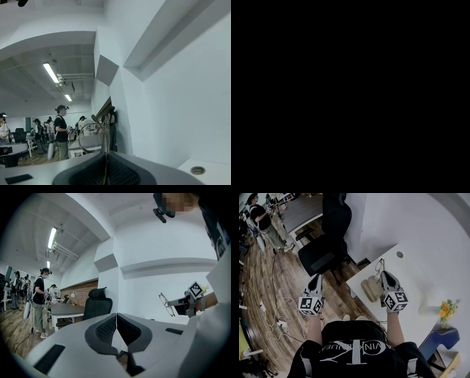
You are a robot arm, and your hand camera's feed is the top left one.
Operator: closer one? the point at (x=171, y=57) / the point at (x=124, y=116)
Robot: the point at (x=171, y=57)
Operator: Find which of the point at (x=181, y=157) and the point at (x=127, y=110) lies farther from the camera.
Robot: the point at (x=127, y=110)
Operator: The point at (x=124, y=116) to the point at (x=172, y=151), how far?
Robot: about 17.1 inches
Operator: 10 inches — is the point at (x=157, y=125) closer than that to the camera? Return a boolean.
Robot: false
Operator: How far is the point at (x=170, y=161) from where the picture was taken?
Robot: about 15.5 inches
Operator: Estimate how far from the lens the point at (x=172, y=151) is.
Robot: about 15.8 inches
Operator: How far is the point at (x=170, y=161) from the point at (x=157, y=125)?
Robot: about 10.6 inches
